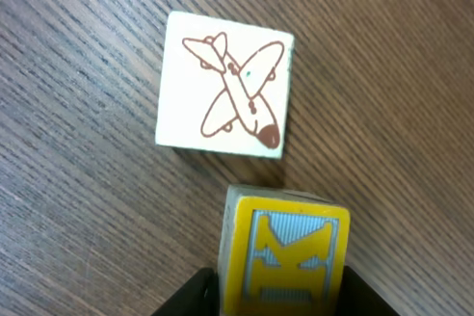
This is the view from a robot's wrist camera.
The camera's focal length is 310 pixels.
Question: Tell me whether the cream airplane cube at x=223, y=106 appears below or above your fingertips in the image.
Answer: Above.

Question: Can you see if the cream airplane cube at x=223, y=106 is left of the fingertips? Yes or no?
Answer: Yes.

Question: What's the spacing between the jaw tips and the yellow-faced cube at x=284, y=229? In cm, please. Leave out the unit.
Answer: 3

